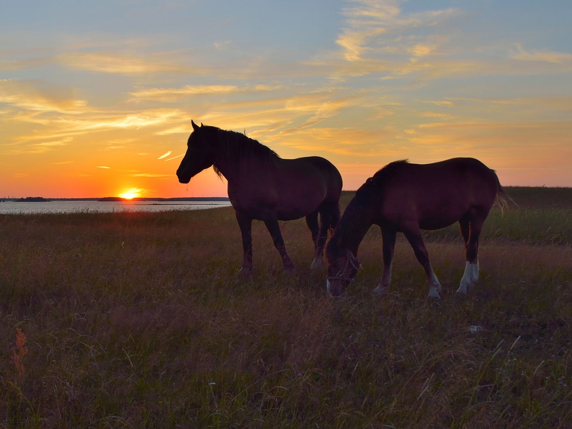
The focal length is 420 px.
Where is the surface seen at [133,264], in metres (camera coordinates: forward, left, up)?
(7.35, 2.68, -0.87)

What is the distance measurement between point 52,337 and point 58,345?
0.10 metres

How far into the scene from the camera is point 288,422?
268 centimetres

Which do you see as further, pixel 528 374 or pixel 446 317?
pixel 446 317

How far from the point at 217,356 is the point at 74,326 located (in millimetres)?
1790

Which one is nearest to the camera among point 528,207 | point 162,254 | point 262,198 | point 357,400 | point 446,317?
point 357,400

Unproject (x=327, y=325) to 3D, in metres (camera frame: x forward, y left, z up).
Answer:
(4.22, -0.42, -1.13)

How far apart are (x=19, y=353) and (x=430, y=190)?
5.23 meters

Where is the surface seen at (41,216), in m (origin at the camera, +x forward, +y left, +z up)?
(17.31, 10.02, -0.09)

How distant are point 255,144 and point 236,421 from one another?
5.07 m

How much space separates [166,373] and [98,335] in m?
1.04

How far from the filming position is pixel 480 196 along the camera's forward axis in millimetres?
6488

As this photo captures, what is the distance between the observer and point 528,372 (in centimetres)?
336

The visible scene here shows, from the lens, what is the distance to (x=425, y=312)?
482 centimetres

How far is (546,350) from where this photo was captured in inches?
157

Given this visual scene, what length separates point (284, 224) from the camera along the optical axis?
55.4 feet

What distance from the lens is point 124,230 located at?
12.7m

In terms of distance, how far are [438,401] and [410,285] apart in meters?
3.61

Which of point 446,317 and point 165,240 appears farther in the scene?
point 165,240

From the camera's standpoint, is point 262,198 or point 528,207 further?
point 528,207

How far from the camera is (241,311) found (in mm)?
4816

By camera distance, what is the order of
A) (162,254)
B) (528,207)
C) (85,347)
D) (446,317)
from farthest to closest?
1. (528,207)
2. (162,254)
3. (446,317)
4. (85,347)

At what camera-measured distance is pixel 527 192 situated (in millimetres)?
38318
